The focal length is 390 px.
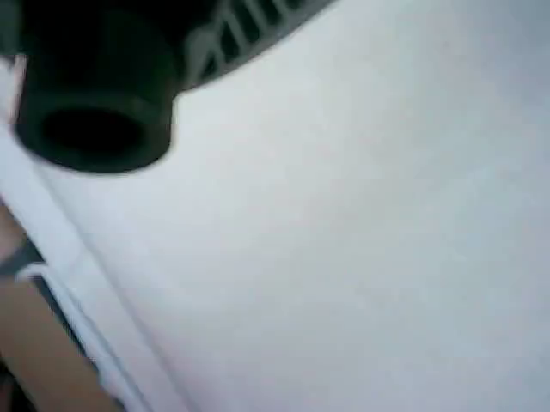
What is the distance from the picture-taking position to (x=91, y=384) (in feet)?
0.853

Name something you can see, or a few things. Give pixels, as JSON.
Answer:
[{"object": "black sleeve", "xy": [95, 98]}]

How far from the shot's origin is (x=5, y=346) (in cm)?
24.5

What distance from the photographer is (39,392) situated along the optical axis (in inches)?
9.87

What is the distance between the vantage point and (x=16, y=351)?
0.247 m

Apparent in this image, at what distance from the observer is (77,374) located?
25.7 cm

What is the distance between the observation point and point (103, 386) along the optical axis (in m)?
0.262

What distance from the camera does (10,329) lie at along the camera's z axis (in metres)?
0.246
